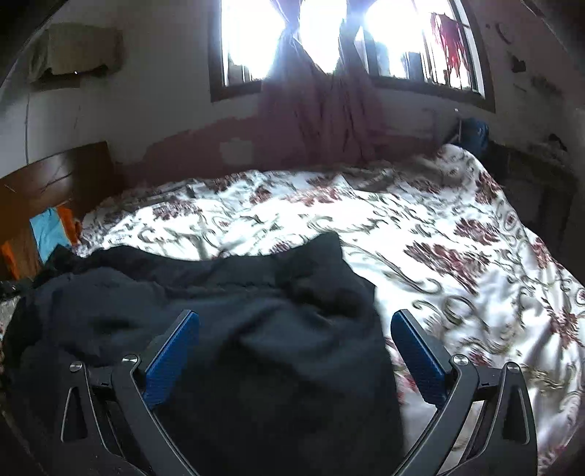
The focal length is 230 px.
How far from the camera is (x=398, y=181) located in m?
0.805

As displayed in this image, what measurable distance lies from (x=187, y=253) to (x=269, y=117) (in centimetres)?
86.4

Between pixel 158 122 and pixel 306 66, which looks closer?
pixel 306 66

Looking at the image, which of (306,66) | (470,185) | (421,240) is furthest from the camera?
(306,66)

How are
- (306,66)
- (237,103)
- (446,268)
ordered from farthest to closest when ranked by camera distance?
(237,103)
(306,66)
(446,268)

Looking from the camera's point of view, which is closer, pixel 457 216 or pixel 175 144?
pixel 457 216

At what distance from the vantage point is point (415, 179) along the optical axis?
831 mm

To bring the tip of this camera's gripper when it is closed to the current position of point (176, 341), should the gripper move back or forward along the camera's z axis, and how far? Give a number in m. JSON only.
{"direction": "back", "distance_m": 0.046}

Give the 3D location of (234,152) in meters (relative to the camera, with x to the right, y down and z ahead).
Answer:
(-0.327, -0.516, 1.124)

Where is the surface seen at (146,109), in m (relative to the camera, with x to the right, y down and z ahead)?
(-0.921, -0.861, 0.984)

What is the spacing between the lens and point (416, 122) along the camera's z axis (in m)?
0.949

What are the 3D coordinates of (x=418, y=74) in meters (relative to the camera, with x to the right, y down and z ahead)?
(0.694, -0.966, 0.836)

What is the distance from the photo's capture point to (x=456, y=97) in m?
0.838

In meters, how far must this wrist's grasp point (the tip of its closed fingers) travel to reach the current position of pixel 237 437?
0.089

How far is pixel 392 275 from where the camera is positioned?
24.3 centimetres

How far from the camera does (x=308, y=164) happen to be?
1076 mm

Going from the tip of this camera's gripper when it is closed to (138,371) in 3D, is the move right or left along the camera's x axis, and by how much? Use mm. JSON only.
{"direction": "left", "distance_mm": 56}

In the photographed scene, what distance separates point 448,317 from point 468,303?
56 millimetres

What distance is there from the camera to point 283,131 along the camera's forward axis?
1.012 m

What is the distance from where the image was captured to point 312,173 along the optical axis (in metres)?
0.900

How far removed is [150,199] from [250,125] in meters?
0.633

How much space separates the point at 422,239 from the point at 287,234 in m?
0.254

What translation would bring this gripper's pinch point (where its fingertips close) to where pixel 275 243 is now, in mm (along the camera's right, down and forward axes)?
(-30, -42, 216)

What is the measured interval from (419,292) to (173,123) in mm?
1421

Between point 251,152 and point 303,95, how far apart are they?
1.359ft

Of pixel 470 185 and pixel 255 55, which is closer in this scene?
pixel 470 185

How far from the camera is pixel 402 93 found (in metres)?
0.888
